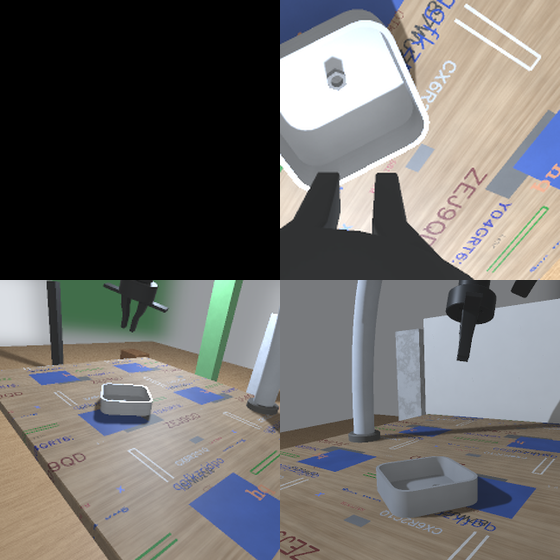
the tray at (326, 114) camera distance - 335 mm.
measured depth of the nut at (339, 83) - 319 mm.
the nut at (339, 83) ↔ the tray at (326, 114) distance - 35 mm.
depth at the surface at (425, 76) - 350 mm.
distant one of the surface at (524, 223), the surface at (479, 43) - The surface at (524, 223).
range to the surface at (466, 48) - 348 mm.
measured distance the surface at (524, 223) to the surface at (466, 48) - 279 mm.
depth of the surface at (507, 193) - 478 mm.
